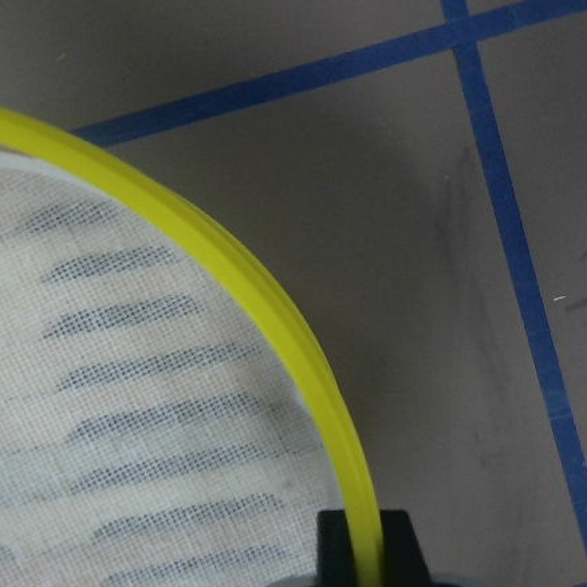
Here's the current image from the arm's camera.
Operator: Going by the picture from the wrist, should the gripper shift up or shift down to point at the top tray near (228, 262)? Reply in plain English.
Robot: For pointing at the top tray near (228, 262), the required shift in the wrist image is up.
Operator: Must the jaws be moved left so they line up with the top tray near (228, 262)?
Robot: yep
